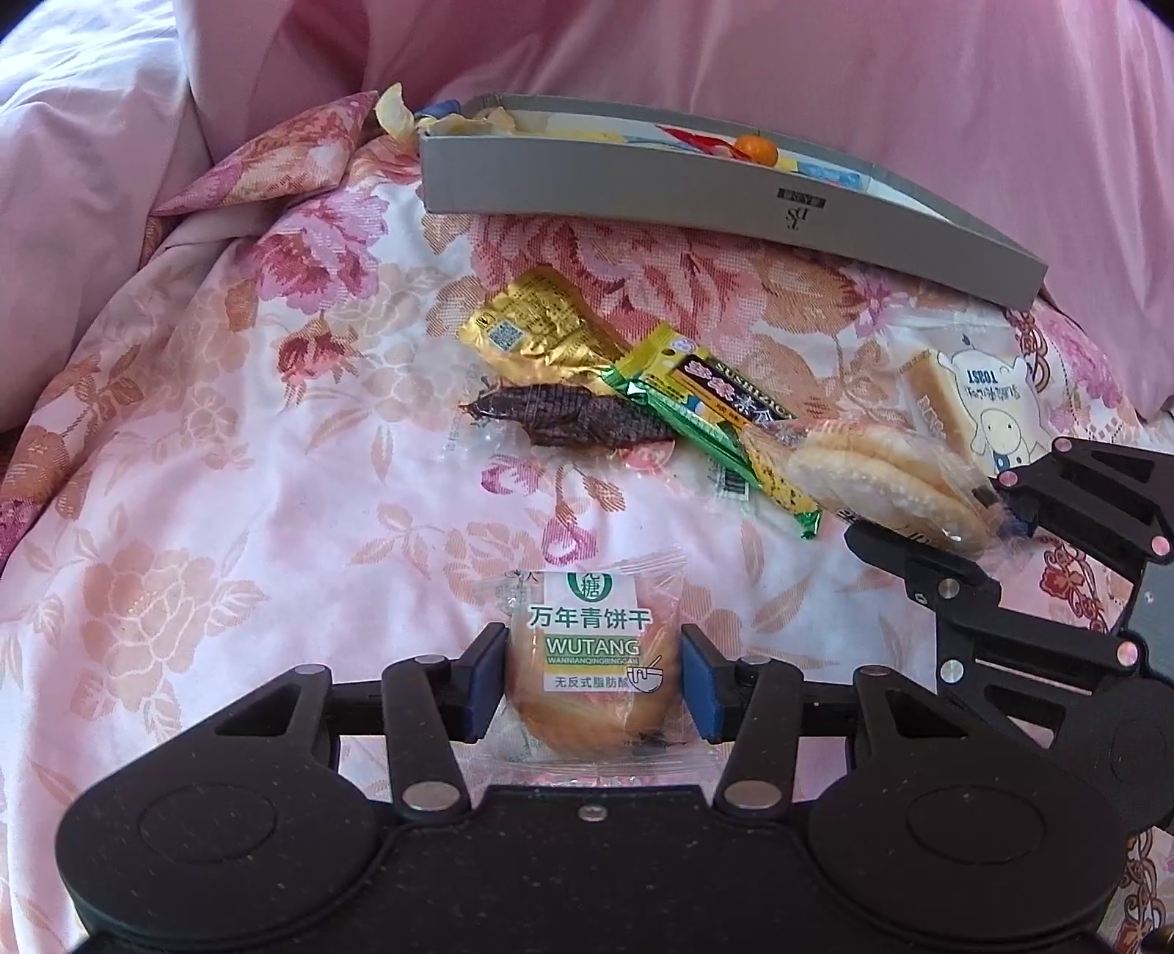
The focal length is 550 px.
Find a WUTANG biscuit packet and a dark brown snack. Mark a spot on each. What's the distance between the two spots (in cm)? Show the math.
WUTANG biscuit packet: at (594, 660), depth ≈ 13.0 cm
Dark brown snack: at (579, 422), depth ≈ 21.4 cm
Offset across the image ≈ 7.0 cm
Depth offset = 21.4 - 13.0 = 8.4 cm
Straight-line distance = √(offset across the image² + depth offset²) = √(7.0² + 8.4²) = 10.9 cm
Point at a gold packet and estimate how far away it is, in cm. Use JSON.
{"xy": [535, 323], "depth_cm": 24.0}
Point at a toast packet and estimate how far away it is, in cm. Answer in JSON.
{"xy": [976, 404], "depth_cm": 22.3}
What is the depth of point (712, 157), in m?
0.19
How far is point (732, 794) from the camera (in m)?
0.06
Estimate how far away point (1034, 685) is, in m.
0.10
